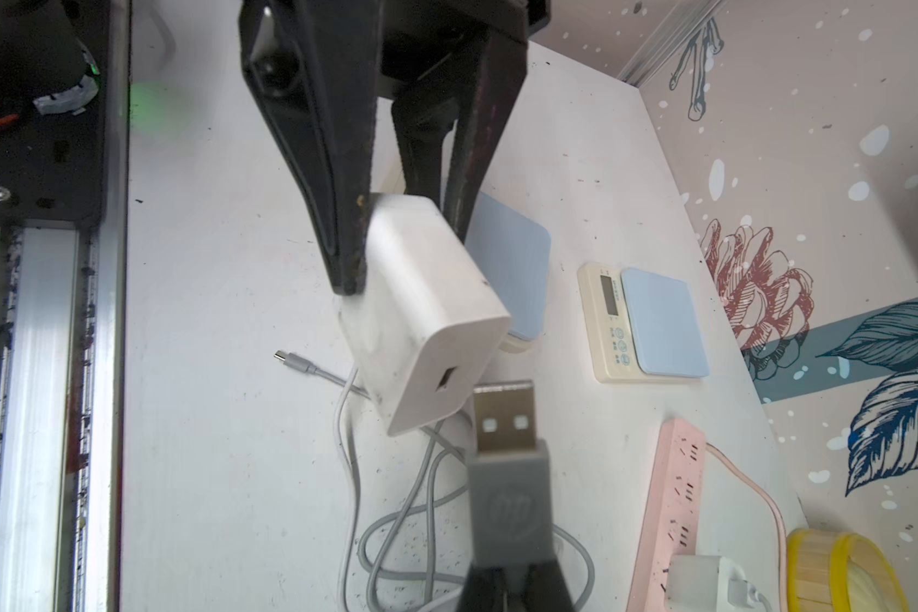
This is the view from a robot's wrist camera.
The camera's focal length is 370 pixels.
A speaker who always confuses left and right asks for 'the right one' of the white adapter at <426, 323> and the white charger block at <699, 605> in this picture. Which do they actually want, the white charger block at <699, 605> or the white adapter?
the white adapter
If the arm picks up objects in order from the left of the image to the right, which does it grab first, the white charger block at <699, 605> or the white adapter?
the white adapter
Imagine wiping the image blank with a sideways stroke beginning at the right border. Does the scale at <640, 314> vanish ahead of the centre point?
yes
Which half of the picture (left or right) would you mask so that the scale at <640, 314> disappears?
right
